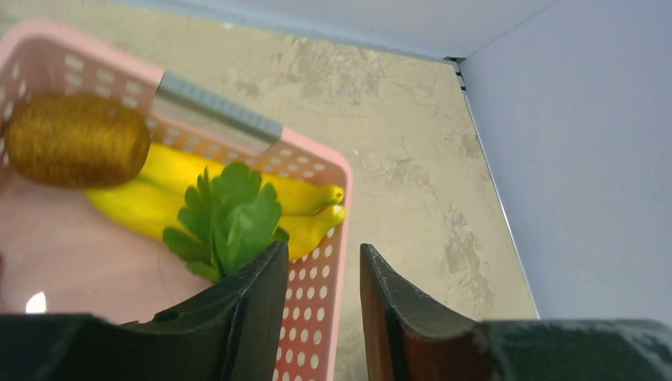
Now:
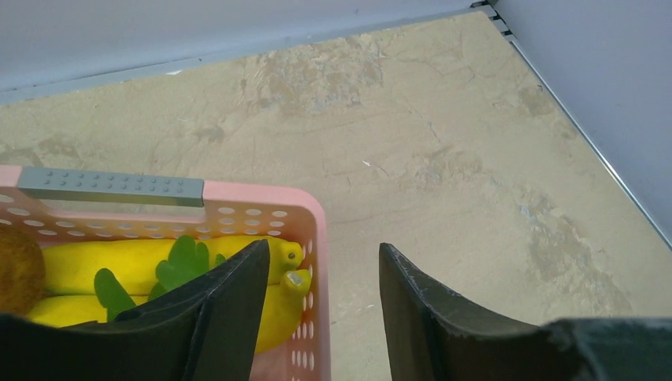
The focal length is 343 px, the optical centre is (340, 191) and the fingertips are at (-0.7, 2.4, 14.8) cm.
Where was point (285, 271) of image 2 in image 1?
[329, 205]
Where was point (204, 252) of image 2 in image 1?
[257, 178]
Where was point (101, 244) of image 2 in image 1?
[169, 149]
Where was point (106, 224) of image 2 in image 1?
[183, 133]
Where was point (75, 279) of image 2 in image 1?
[149, 169]
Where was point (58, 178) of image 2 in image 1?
[187, 88]
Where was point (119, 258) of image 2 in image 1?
[183, 163]
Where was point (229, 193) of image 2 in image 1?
[297, 140]
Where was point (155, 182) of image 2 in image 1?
[251, 114]
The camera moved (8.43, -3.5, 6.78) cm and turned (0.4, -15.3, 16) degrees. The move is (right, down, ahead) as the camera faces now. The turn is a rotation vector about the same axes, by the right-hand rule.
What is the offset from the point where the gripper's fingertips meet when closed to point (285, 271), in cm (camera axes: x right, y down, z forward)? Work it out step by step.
In image 1: (329, 205)
Lens distortion: small
Without the rotation = (329, 205) rotated by (-0.4, 15.3, -16) degrees = (426, 197)
Disparity in x = 426 - 285 = 141 px
Pixels from centre = 426 - 340 = 86 px
Depth = (focal length * move right - pixels from centre * move ahead) / disparity = (343 * 8.43 - 86 * 6.78) / 141 = (2891.49 - 583.08) / 141 = 2308.41 / 141 = 16.4 cm
Right of the camera = (x - centre x) * depth / focal length = (285 - 340) * 16.4 / 343 = -2.6 cm
Down from the camera = (y - centre y) * depth / focal length = (271 - 191) * 16.4 / 343 = 3.8 cm
From the fingertips = (right, down, depth) - fingertips = (-2.6, 3.8, 16.4) - (-0.7, 2.4, 14.8) = (-1.9, 1.4, 1.6) cm
If I closed now, would that point be between the fingertips? no
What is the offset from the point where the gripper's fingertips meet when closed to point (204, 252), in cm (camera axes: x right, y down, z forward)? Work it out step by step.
In image 1: (257, 178)
Lens distortion: small
Without the rotation = (257, 178) rotated by (-0.4, 15.3, -16) degrees = (349, 191)
Disparity in x = 349 - 204 = 145 px
Pixels from centre = 349 - 340 = 9 px
Depth = (focal length * move right - pixels from centre * move ahead) / disparity = (343 * 8.43 - 9 * 6.78) / 145 = (2891.49 - 61.02) / 145 = 2830.47 / 145 = 19.5 cm
Right of the camera = (x - centre x) * depth / focal length = (204 - 340) * 19.5 / 343 = -7.7 cm
Down from the camera = (y - centre y) * depth / focal length = (252 - 191) * 19.5 / 343 = 3.5 cm
From the fingertips = (right, down, depth) - fingertips = (-7.7, 3.5, 19.5) - (-0.7, 2.4, 14.8) = (-7.0, 1.1, 4.7) cm
If I closed now, would that point be between the fingertips? no
